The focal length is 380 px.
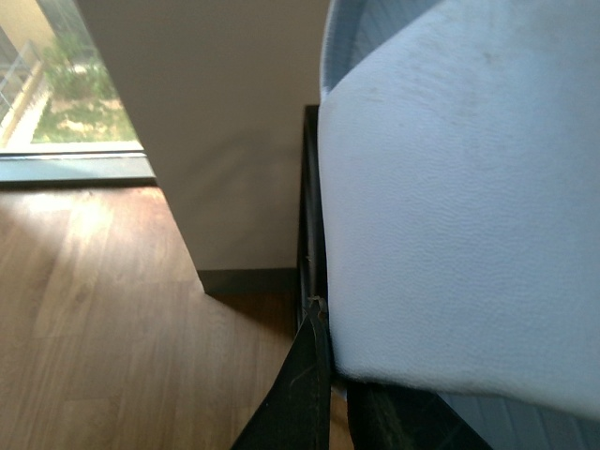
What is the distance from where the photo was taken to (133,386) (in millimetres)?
697

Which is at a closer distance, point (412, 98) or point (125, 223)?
point (412, 98)

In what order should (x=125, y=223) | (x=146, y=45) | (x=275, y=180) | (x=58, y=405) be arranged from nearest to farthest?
(x=146, y=45)
(x=275, y=180)
(x=58, y=405)
(x=125, y=223)

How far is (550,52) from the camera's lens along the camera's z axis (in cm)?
7.1

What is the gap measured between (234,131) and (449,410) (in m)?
0.41

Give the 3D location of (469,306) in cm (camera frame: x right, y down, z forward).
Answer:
(2.8, 1.2, 6.0)

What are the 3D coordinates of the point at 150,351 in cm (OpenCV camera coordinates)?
(-29.3, 23.8, 73.2)

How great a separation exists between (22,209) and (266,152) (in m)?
0.79

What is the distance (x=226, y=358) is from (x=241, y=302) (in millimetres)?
118

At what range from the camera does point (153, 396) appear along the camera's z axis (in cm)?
68.9

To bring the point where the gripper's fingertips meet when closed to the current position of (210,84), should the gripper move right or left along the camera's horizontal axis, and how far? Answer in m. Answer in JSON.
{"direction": "left", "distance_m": 0.099}

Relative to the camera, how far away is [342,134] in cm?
8.4

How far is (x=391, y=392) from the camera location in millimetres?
64

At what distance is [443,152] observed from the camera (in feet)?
0.21

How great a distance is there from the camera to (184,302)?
0.79 m

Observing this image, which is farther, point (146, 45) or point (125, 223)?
point (125, 223)

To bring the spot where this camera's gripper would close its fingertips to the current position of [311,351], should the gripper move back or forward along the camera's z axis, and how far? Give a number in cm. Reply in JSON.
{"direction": "back", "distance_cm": 2.9}

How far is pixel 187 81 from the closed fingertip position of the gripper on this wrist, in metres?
0.34

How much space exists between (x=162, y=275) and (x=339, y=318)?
809 mm

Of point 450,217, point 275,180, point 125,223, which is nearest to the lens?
point 450,217

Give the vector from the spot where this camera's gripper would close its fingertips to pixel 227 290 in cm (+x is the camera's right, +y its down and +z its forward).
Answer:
(-16.1, 10.5, 68.9)

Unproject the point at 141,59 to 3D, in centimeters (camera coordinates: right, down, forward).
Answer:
(-15.0, -16.2, 35.1)

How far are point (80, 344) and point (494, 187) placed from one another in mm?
855

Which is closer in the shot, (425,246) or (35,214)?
(425,246)

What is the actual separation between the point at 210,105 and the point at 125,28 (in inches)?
4.06

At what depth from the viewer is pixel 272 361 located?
716 mm

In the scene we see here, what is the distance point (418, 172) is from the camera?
0.07 m
